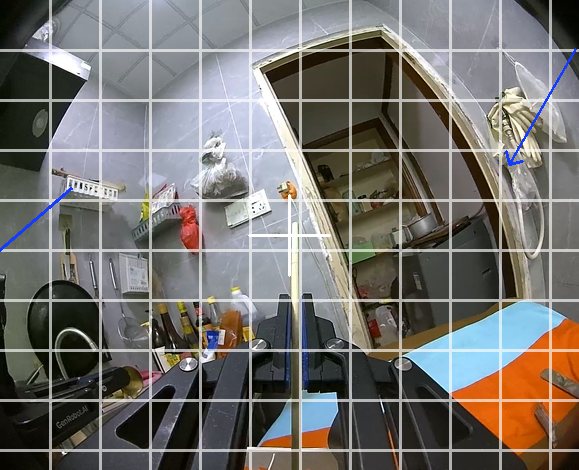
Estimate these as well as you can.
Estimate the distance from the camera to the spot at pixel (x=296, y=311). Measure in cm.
Approximately 11.5 cm.

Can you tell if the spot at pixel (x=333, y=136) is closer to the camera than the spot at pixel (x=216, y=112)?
Nope.

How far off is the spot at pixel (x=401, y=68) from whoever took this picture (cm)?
Approximately 74.9 cm.

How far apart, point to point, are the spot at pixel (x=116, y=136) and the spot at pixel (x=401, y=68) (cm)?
Approximately 150.9 cm.

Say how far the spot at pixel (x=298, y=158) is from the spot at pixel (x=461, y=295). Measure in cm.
Approximately 101.7 cm.

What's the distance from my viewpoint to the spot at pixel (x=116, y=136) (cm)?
Approximately 79.2 cm.

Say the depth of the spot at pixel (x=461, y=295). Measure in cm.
Approximately 86.0 cm.

